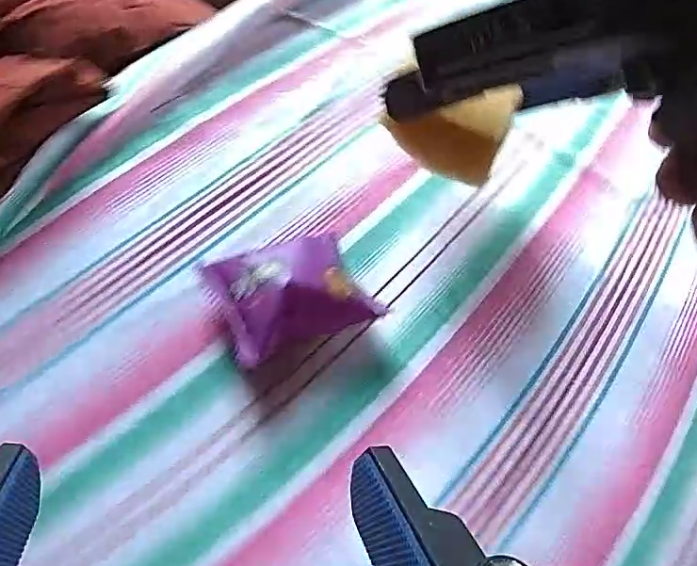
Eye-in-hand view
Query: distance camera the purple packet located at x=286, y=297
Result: 0.224 m
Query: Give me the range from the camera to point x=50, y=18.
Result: 0.416 m
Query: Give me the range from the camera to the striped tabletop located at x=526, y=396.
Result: 0.235 m
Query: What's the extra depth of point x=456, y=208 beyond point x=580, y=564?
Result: 0.104 m
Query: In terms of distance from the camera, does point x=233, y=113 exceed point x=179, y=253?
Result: yes
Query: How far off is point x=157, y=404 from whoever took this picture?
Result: 0.216 m
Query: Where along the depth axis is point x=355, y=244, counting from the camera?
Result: 0.276 m
